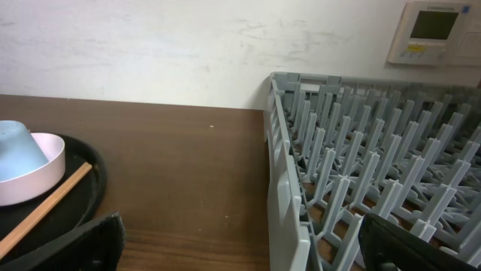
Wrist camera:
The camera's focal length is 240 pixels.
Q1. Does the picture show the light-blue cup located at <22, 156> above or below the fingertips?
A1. Above.

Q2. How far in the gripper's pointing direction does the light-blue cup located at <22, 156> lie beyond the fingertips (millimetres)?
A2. Approx. 187 mm.

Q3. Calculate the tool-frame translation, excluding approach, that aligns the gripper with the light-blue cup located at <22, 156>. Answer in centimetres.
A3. 26.9 cm to the left and 7.9 cm down.

